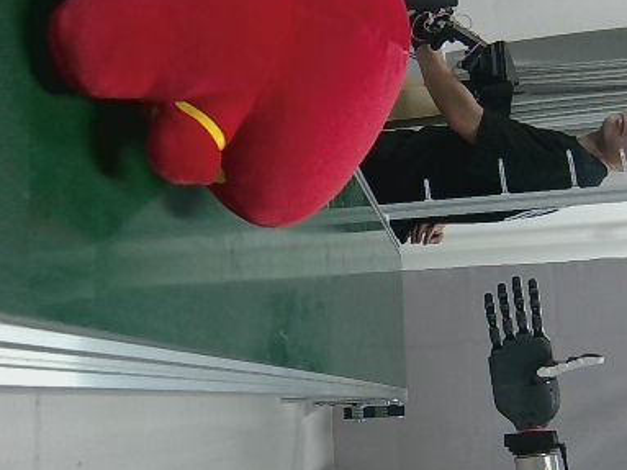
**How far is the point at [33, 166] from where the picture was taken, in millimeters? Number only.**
235

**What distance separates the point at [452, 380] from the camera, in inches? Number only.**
65.2

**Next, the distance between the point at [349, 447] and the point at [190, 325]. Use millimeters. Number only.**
1407

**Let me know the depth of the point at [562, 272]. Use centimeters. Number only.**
165.0

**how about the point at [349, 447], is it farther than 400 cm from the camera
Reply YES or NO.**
NO

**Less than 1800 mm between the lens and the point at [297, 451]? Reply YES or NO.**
YES

